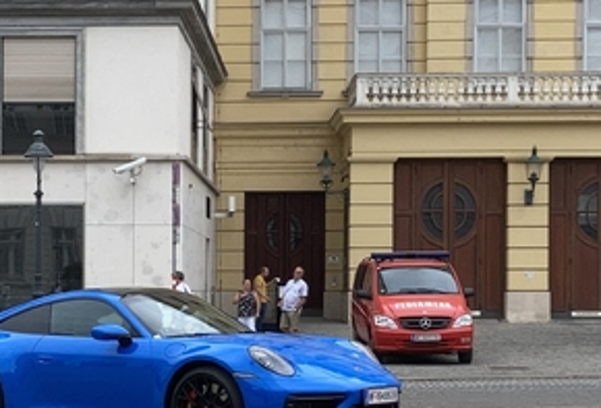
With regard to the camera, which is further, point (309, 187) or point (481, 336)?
point (309, 187)

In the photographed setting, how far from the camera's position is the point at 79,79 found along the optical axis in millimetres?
29544

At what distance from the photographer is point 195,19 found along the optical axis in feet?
102

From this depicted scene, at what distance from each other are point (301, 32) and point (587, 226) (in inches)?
360

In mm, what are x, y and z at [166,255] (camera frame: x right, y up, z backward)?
(-2503, -970, -29492)

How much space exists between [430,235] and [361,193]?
1.97 m

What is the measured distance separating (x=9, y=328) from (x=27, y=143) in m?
15.3

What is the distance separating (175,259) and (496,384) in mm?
8441

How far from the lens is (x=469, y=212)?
1522 inches

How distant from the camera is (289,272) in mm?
42502

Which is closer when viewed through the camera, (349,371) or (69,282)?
(349,371)

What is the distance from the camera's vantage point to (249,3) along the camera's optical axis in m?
41.6

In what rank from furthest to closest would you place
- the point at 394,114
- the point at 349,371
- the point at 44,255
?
the point at 394,114, the point at 44,255, the point at 349,371

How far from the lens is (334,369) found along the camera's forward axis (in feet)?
44.0

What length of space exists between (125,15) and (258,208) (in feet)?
44.1

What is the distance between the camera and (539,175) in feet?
125

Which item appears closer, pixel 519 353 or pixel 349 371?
pixel 349 371

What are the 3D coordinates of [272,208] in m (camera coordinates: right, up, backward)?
(-0.75, -0.11, -42.38)

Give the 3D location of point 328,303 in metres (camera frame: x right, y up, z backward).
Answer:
(0.73, -2.62, -41.66)

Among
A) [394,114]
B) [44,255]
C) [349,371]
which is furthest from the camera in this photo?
[394,114]

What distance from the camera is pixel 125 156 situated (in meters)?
29.4

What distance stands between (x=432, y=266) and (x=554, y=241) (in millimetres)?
10054

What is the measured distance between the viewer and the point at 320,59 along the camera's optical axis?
41.9 metres
